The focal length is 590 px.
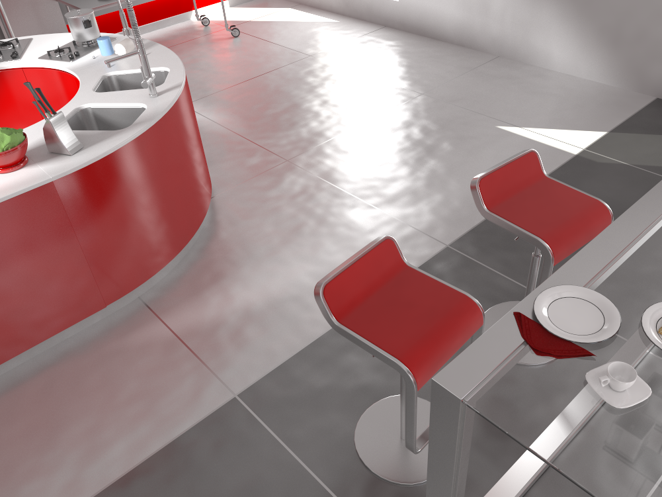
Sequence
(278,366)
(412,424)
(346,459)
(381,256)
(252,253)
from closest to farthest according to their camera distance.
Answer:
(412,424), (381,256), (346,459), (278,366), (252,253)

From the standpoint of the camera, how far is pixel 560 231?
2256 mm

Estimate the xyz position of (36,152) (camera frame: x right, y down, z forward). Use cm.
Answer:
(-140, -46, 279)

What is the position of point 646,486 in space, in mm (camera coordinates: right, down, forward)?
(631, 475, 1170)

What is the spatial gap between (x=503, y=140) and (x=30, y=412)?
3.48m

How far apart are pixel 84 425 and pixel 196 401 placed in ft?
1.63

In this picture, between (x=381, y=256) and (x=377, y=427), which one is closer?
(x=381, y=256)

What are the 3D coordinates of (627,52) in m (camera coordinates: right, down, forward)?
(2.38, -1.57, 4.70)

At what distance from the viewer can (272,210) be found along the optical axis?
12.6 feet

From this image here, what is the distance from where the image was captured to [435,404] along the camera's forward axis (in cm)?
146

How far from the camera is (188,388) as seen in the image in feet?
8.93

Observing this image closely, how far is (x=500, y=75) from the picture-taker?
5.25 metres

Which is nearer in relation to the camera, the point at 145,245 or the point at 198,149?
the point at 145,245

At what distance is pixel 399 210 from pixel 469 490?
189 cm

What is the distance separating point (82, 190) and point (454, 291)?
177 cm

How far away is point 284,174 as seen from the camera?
4.18 m

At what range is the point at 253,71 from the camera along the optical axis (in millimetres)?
5763

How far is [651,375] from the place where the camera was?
1.38 meters

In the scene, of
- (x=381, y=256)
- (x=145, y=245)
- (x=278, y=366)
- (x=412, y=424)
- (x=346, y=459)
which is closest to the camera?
(x=412, y=424)

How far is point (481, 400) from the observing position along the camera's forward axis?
136cm

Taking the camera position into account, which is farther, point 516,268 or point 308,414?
point 516,268

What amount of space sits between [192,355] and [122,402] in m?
0.38

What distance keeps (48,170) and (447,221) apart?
2208 mm
